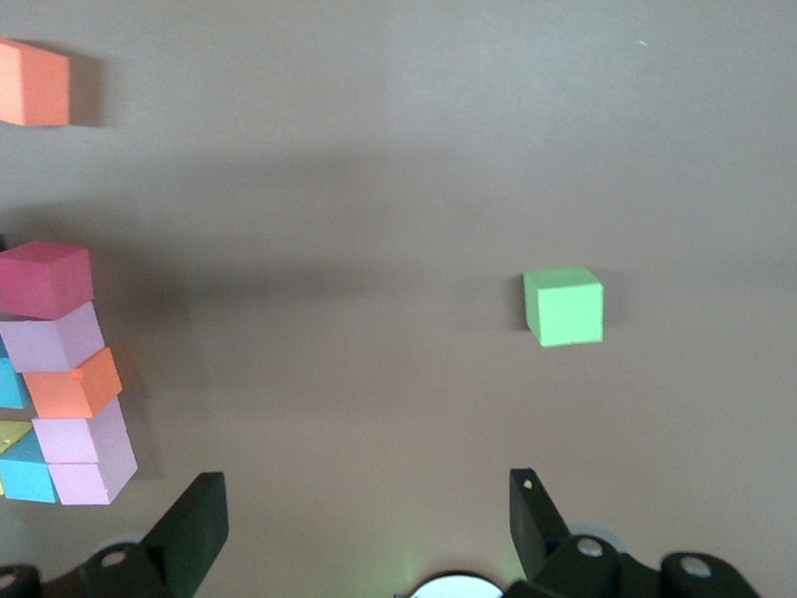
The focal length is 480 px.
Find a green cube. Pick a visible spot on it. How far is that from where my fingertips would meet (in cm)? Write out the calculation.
Where the fingertips would meet: pixel (369, 476), depth ~ 16.4 cm
Green cube: pixel (563, 295), depth ~ 45.1 cm
Forward = object depth - fingertip depth = 45.1 - 16.4 = 28.7 cm
Right of the fingertips ~ 16.3 cm
Down from the fingertips ~ -6.5 cm
Total distance = sqrt(forward**2 + right**2 + down**2) = sqrt(28.7**2 + 16.3**2 + (-6.5)**2) = 33.6 cm
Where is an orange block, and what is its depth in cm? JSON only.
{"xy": [79, 393], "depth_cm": 51.4}
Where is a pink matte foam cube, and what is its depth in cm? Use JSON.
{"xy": [67, 441], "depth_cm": 54.0}
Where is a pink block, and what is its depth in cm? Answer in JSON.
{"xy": [45, 277], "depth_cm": 46.4}
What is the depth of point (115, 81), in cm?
45.6
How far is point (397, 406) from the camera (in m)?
0.571
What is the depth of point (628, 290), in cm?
50.7
